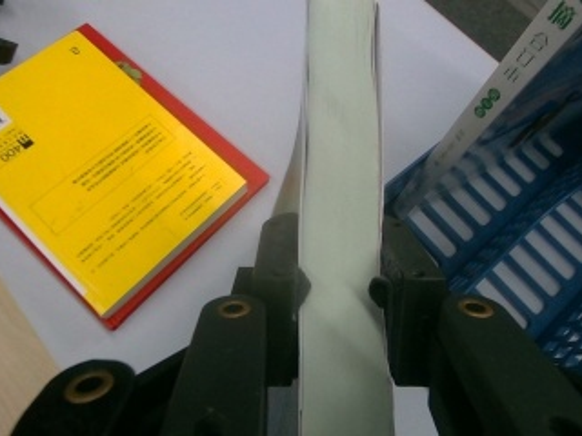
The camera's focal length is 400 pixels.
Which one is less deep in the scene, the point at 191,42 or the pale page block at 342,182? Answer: Checking the point at 191,42 against the pale page block at 342,182, the one with less depth is the pale page block at 342,182.
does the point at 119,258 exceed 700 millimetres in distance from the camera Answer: No.
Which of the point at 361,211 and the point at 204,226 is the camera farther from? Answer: When the point at 361,211 and the point at 204,226 are compared by camera distance, the farther is the point at 204,226.
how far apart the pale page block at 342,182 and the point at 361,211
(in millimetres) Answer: A string stretched from the pale page block at 342,182 to the point at 361,211 would measure 8 millimetres.
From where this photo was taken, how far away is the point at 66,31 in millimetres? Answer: The point at 66,31 has a depth from the camera of 394 millimetres.
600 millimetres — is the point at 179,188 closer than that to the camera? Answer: Yes.
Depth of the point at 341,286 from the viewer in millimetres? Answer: From the lens, the point at 341,286 is about 84 millimetres away.
